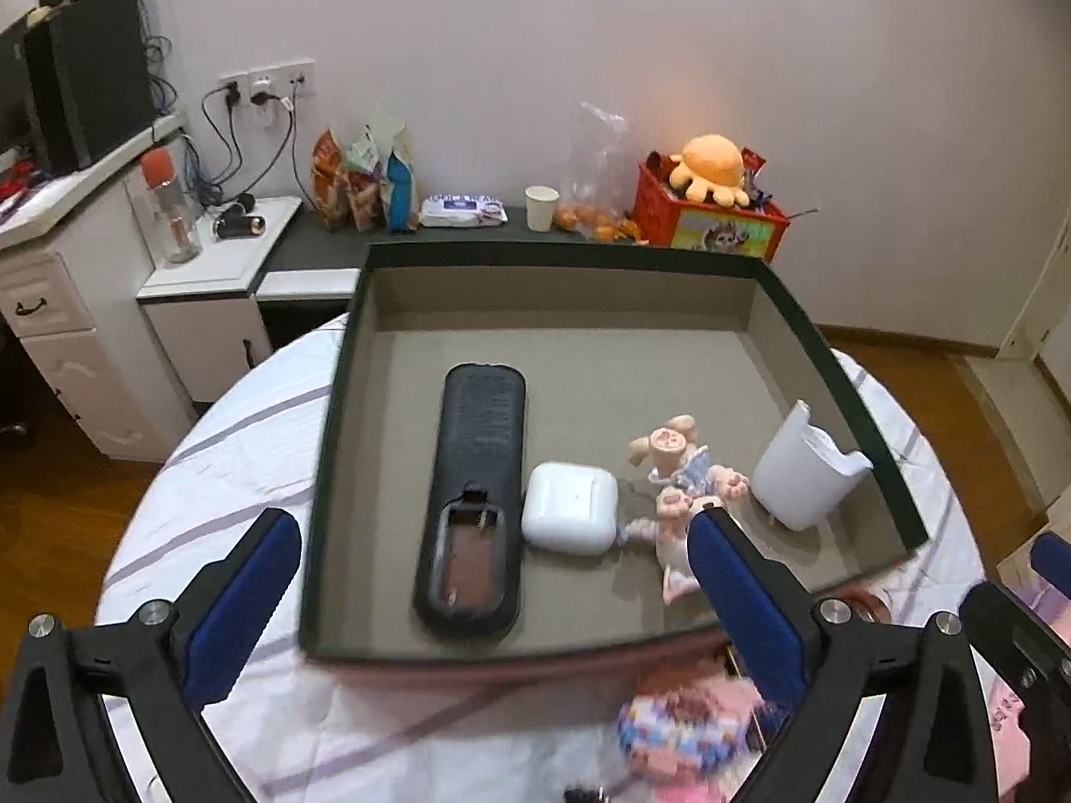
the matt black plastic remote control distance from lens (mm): 178
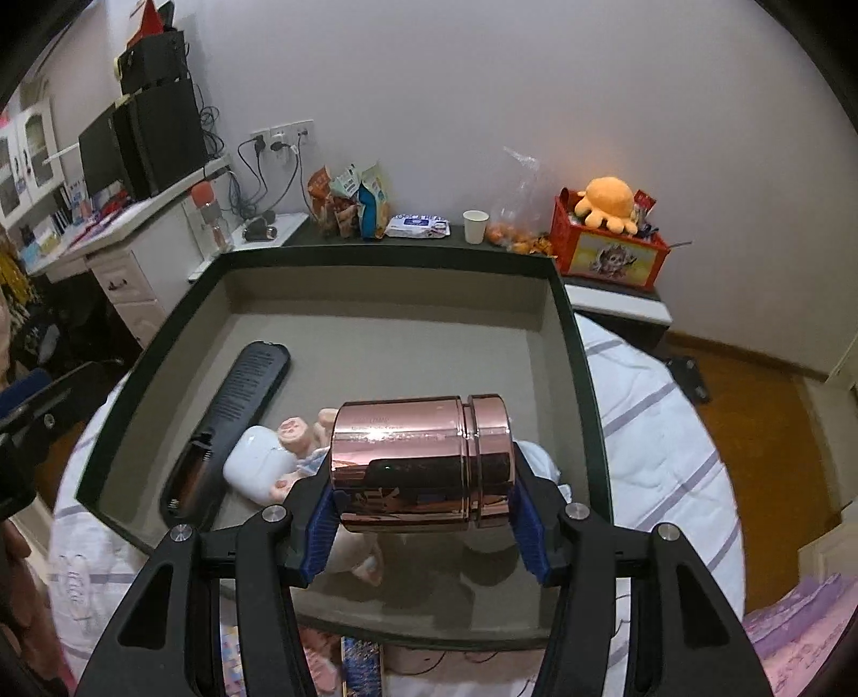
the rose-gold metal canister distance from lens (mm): 91
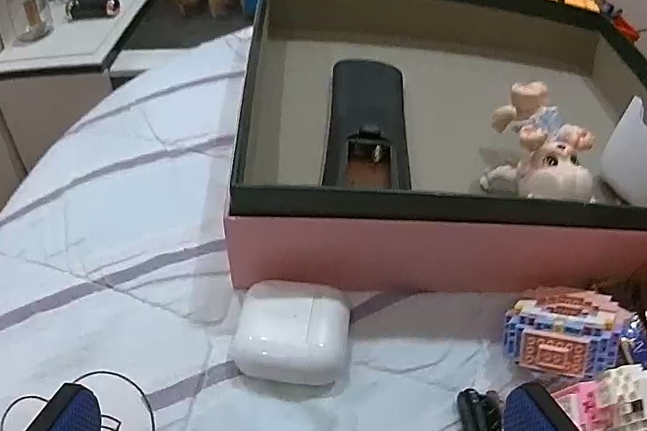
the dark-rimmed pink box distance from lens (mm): 349
